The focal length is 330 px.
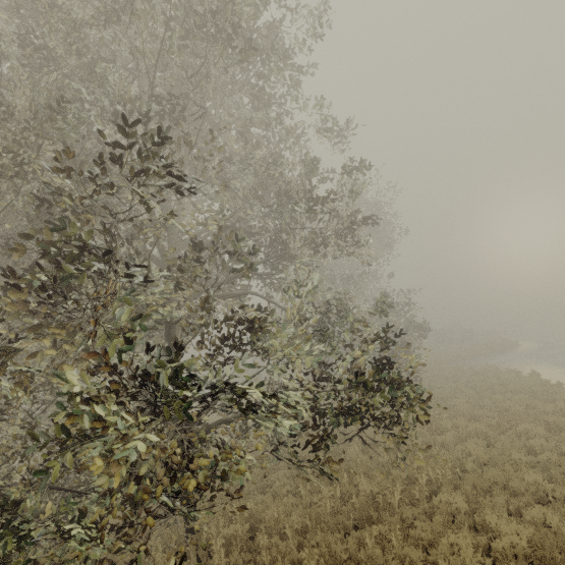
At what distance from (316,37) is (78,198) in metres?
6.94

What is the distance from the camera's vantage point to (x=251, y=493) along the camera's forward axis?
10434 mm

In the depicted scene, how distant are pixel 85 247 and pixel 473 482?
1026 cm

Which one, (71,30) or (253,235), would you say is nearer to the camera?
(71,30)

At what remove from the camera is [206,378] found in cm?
537

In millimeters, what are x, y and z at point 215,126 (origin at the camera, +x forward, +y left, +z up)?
(9591, 1973, 4606)

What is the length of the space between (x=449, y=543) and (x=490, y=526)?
1.00 metres

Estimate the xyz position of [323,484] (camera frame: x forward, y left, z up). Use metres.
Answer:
(9.64, -1.21, -5.91)

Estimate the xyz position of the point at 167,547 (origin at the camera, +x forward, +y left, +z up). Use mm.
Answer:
(8761, 3019, -6958)

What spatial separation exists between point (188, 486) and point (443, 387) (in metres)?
20.0

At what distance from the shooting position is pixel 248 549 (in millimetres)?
7829

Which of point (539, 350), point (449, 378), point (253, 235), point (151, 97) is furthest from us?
point (539, 350)

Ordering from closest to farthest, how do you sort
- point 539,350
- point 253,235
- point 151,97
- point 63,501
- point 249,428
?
1. point 63,501
2. point 151,97
3. point 253,235
4. point 249,428
5. point 539,350

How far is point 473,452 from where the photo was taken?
33.4 ft

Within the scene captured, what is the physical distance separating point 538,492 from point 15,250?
1169cm

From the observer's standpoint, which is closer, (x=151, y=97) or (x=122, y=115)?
(x=122, y=115)

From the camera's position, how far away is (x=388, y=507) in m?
8.24

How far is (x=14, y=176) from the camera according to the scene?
4.82 meters

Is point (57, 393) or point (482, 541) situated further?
point (482, 541)

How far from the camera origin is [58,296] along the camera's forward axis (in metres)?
5.29
